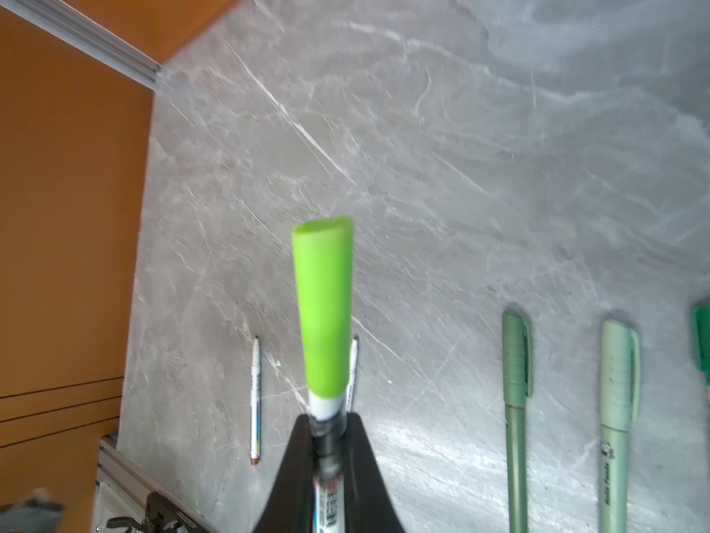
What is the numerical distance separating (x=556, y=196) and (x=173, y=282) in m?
0.512

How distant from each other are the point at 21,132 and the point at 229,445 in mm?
594

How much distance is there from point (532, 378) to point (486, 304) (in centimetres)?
5.3

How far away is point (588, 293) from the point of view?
0.684 feet

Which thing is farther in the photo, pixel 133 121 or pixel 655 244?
pixel 133 121

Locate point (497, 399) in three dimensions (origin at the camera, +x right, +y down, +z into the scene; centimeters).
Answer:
(10.2, 9.0, 22.9)

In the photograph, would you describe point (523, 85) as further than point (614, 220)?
Yes

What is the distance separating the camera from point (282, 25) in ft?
1.289

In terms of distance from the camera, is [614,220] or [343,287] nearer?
[343,287]

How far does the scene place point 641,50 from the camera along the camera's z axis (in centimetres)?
20.6

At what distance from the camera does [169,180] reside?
51.1cm

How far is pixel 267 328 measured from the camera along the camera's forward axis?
351mm

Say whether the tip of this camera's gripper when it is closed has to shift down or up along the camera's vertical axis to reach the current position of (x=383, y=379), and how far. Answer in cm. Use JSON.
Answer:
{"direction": "down", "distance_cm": 4.6}

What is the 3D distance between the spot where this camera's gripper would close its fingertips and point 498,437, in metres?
0.184

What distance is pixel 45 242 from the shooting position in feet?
1.574

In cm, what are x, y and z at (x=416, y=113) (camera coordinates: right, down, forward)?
(5.6, -13.4, 28.1)

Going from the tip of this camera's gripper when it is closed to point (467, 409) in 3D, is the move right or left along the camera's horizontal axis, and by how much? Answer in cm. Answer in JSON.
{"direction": "right", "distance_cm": 9.3}

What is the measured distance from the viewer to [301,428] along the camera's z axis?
84 millimetres

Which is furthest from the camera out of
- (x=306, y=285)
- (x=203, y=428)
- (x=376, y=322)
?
(x=203, y=428)

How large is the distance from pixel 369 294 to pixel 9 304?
60.2cm

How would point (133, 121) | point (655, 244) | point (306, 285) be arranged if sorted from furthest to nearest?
1. point (133, 121)
2. point (655, 244)
3. point (306, 285)

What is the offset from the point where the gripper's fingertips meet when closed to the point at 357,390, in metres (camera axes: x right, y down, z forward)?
(0.010, 0.060, 0.188)

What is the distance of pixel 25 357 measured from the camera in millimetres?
460

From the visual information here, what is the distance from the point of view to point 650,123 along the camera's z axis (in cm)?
20.1

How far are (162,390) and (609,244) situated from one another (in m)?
0.569

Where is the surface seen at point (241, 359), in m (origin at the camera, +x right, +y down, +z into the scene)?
(-0.146, 0.109, 0.369)

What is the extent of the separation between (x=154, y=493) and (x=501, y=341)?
0.530 meters
